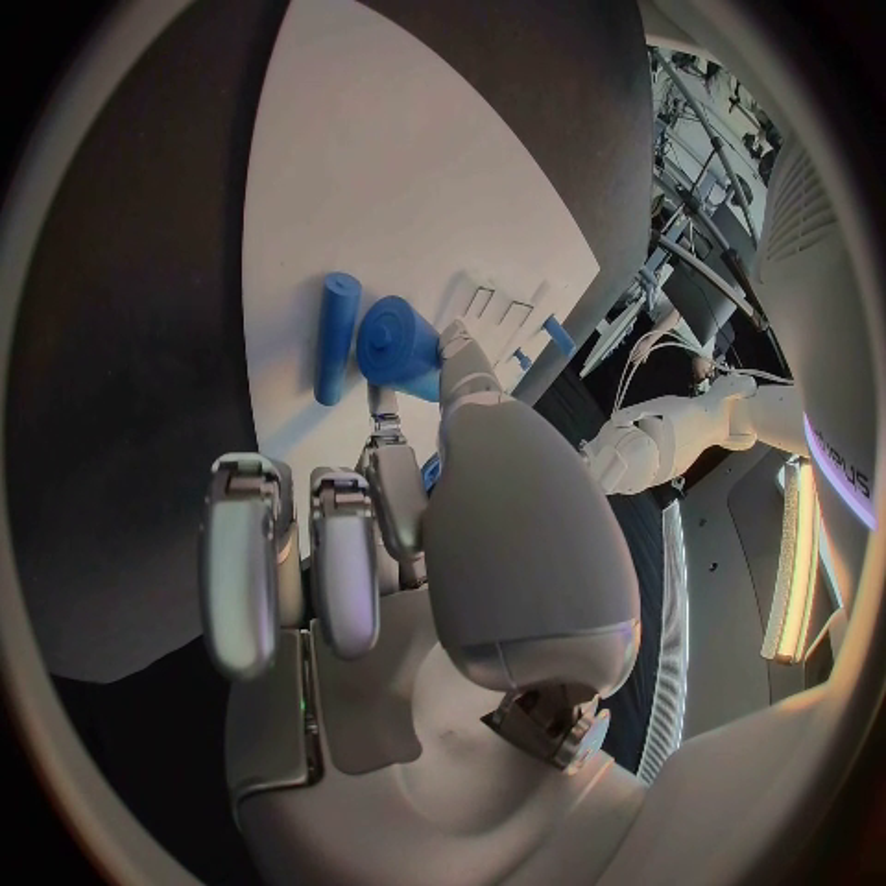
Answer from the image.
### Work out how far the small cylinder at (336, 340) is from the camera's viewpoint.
About 9.0 centimeters from the camera.

